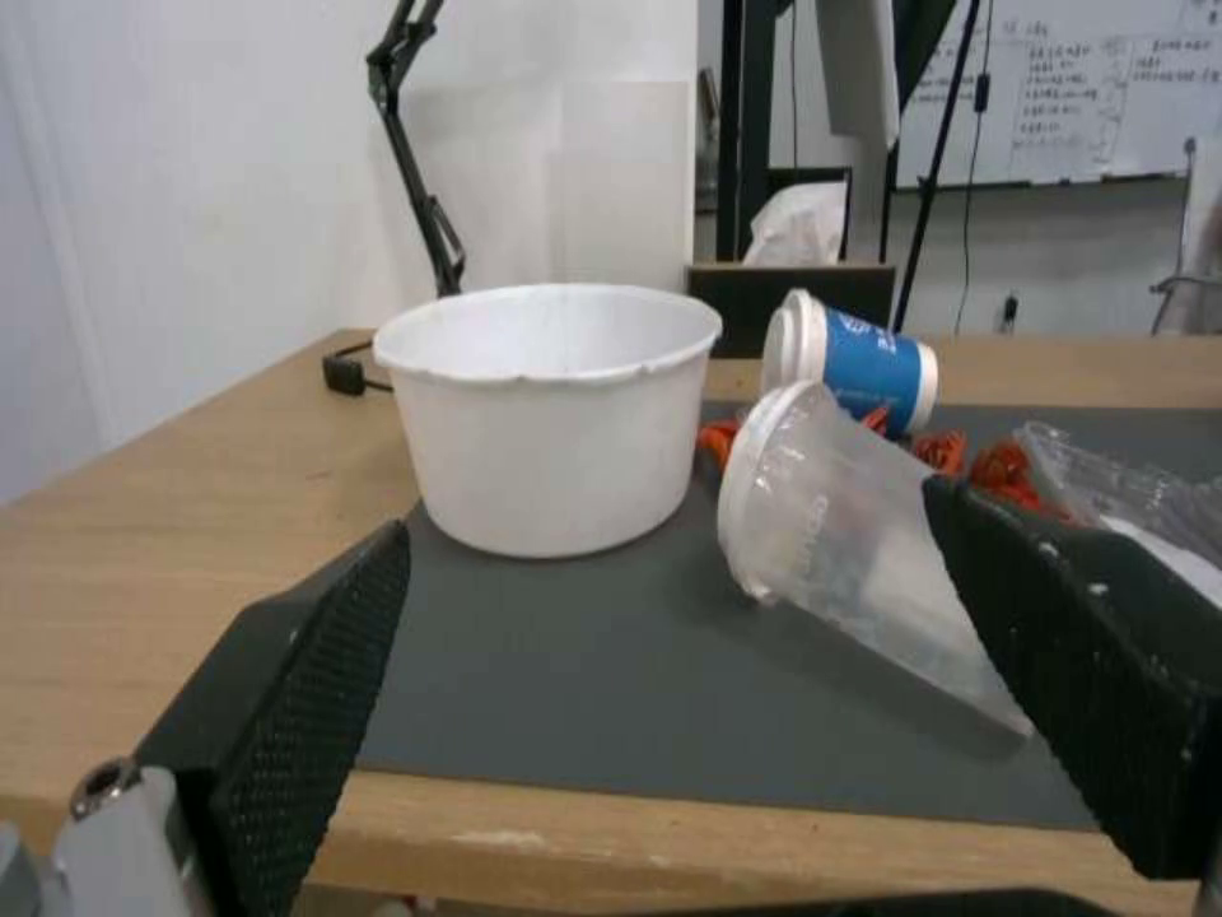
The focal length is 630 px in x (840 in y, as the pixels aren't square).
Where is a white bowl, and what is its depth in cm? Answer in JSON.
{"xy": [549, 408], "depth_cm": 32.3}
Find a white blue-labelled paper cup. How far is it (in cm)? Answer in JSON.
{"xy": [850, 363], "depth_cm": 46.8}
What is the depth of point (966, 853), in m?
0.207
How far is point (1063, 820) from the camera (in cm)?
21.6
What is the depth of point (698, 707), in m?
0.268
